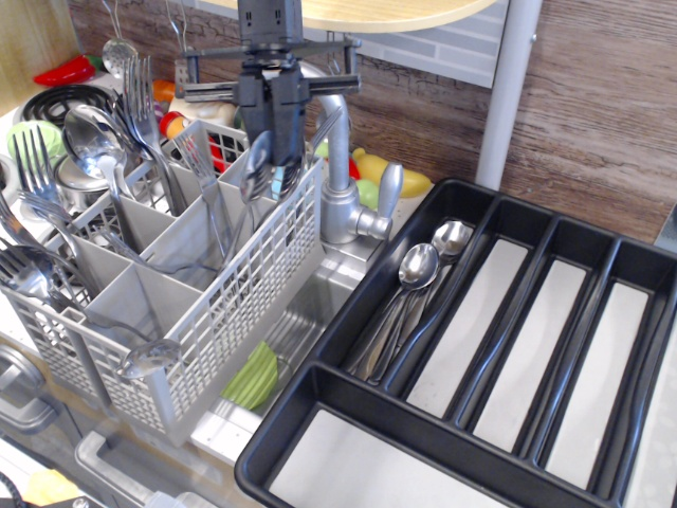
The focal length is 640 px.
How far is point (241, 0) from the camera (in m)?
0.349
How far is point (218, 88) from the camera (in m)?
0.366
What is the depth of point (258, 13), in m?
0.349
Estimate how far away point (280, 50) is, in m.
0.353
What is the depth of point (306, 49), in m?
0.356
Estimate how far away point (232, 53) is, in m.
0.357
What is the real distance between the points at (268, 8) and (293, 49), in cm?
2.5
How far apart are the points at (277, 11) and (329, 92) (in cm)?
5.1
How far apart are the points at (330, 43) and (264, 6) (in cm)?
4.0
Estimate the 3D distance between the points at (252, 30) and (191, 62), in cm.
4.2
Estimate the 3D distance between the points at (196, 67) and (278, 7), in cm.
5.9
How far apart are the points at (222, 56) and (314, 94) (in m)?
0.057
